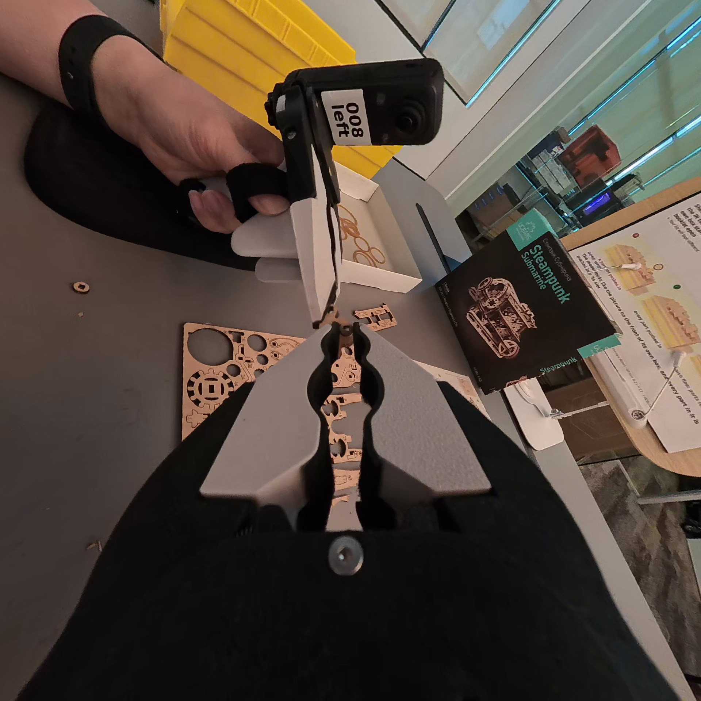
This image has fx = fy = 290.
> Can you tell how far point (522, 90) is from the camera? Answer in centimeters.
That's 265 centimeters.
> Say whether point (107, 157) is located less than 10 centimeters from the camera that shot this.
no
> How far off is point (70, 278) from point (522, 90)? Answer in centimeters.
Just about 378 centimeters.
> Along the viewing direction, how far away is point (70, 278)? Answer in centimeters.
About 18 centimeters.
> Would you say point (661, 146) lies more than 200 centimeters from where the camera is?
yes
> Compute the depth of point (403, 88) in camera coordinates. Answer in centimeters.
Estimated at 18 centimeters.
